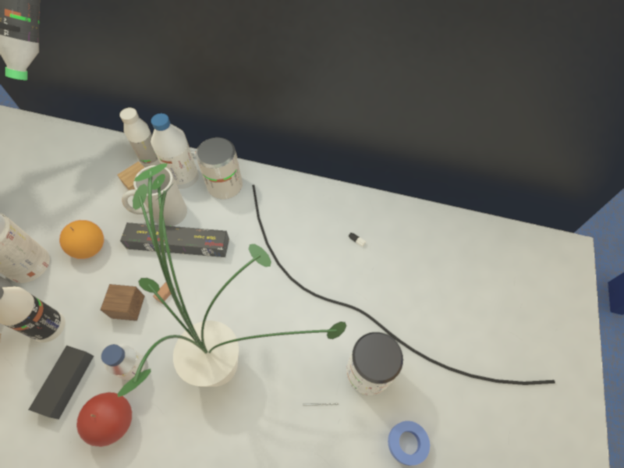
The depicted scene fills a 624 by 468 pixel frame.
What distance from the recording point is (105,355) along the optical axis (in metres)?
0.609

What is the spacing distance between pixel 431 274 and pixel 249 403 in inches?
15.60

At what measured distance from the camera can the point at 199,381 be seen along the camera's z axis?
597mm

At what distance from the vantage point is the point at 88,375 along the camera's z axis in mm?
683

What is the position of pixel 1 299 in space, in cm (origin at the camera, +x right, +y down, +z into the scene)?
(-44.6, 9.5, 59.6)

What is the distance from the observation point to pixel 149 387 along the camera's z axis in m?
0.675

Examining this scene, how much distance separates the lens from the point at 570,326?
730 mm

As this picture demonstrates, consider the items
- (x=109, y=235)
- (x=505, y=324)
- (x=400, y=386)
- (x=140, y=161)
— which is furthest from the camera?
(x=140, y=161)

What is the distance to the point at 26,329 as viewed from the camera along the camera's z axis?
65.2cm

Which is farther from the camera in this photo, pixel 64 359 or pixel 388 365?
pixel 64 359

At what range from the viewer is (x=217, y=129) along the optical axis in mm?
952

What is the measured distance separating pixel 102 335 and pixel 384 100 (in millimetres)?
647

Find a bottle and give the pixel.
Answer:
(139, 137)

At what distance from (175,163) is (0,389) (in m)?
0.474

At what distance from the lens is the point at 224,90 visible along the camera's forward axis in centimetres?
83.9

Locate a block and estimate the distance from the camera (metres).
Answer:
(62, 382), 0.650 metres

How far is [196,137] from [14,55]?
38.8 centimetres

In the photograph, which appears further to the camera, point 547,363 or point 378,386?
point 547,363

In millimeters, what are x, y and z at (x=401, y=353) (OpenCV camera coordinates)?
(128, 172, 597)
